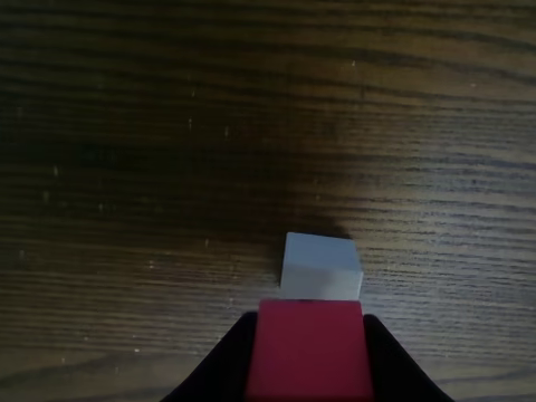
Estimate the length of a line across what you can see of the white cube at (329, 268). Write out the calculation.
Physical size ~ 2.5 cm
Endpoints: (283, 264), (362, 272)
Apparent size = sqrt((362 - 283)**2 + (272 - 264)**2) = 79 px
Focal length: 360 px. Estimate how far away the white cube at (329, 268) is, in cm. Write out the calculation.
Depth = focal length * physical size / apparent size = 360 * 2.5 / 79 = 11.4 cm
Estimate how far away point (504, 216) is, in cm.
13.7
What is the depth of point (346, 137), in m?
0.129
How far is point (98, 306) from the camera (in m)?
0.147
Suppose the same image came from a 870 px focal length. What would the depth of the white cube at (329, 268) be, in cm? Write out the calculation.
Depth = focal length * physical size / apparent size = 870 * 2.5 / 79 = 27.5 cm
